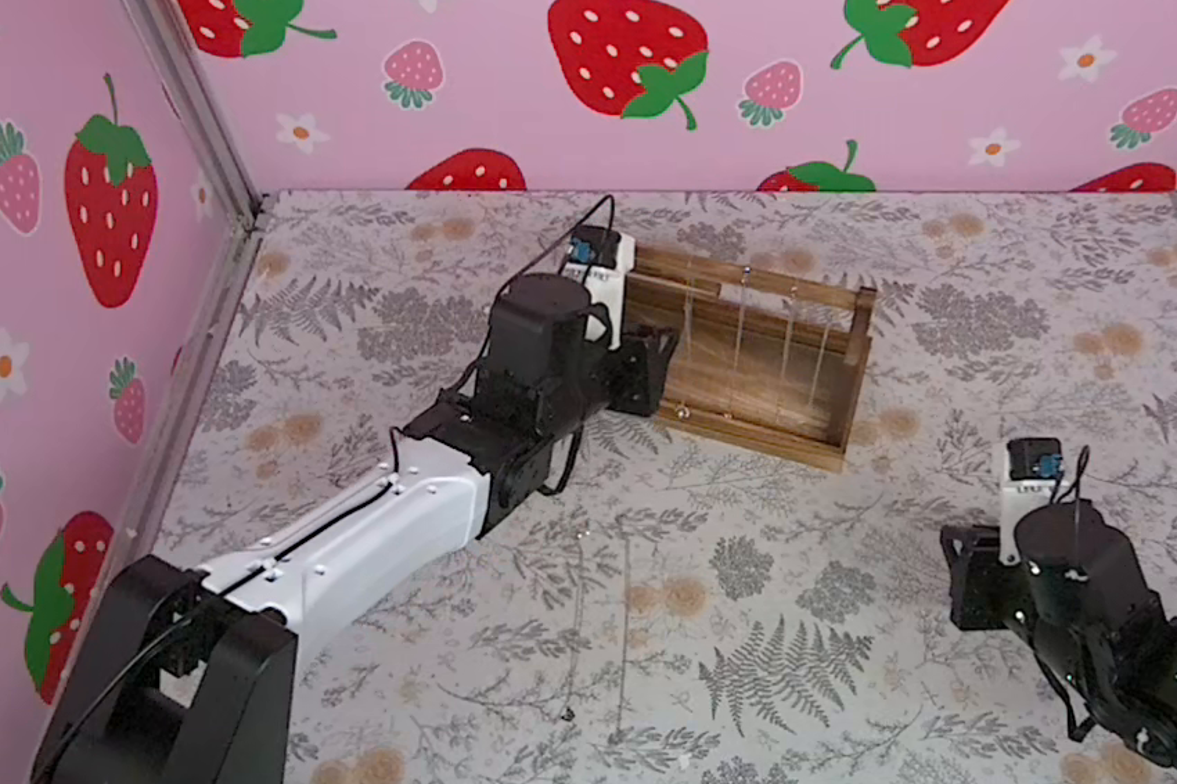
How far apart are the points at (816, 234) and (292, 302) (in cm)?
61.0
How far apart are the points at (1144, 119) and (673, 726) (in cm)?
86.4
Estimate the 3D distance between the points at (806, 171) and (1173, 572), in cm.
59.6
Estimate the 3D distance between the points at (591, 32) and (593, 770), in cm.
73.4
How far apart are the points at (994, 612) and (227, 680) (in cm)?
53.2
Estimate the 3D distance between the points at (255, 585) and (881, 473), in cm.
66.4
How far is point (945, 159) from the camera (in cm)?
123.5
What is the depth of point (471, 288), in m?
1.16
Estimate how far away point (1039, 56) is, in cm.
113.0
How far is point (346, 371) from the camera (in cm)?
108.5
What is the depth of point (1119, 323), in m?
1.13
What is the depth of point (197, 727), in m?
0.44
